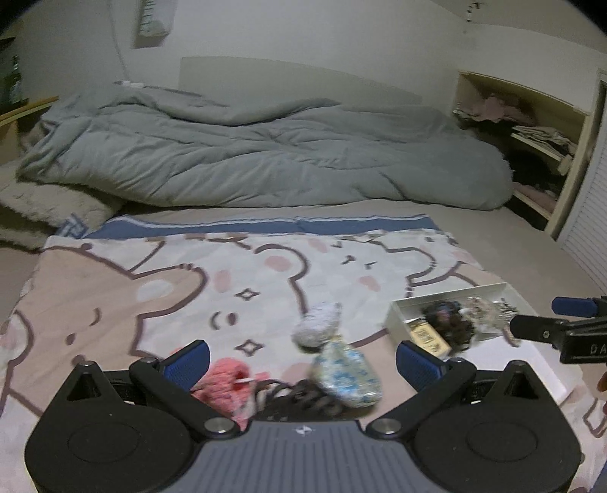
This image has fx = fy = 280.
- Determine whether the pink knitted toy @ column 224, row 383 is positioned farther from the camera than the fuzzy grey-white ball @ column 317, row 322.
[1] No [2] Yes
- [1]
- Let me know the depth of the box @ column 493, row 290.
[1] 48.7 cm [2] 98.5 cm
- [1]
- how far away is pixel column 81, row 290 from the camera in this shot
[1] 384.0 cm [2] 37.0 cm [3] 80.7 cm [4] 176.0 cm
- [2]
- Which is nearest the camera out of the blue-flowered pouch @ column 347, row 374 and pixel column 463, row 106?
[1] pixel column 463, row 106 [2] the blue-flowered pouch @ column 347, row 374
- [2]
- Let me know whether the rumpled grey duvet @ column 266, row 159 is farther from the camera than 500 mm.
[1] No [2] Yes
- [2]
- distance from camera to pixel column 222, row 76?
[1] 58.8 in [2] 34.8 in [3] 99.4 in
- [2]
